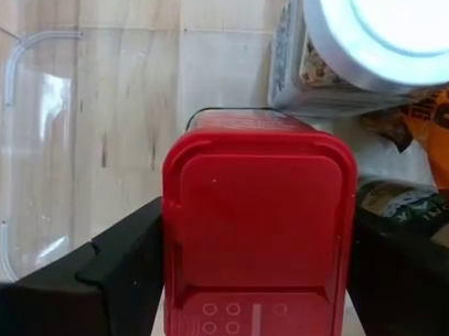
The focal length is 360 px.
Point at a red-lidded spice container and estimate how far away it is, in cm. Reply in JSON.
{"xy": [259, 227], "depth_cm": 8.4}
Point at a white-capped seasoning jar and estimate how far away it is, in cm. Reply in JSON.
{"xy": [414, 19], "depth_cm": 7.9}
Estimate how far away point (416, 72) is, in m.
0.080
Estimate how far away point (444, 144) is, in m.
0.118
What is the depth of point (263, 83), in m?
0.191
